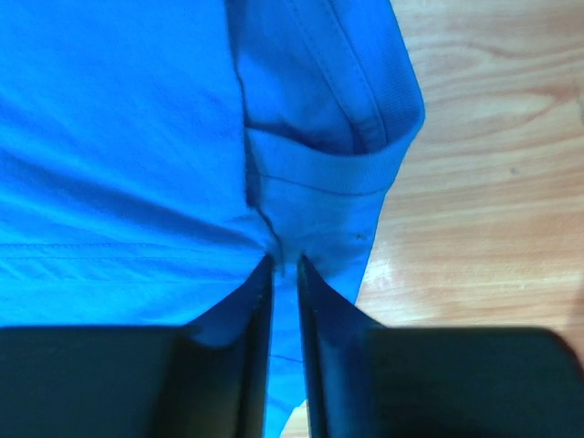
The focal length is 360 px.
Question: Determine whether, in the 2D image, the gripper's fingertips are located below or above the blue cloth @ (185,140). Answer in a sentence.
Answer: The gripper's fingertips appear below the blue cloth @ (185,140) in the 2D image.

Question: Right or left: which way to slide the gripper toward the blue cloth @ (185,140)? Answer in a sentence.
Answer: Aligning the TCP with the blue cloth @ (185,140) requires a shift to the left.

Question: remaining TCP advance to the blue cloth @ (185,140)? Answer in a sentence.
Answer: Looking down the gripper's axis, the fingertips are behind the blue cloth @ (185,140) by 1.2 cm.

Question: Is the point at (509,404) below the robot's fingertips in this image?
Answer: Yes.

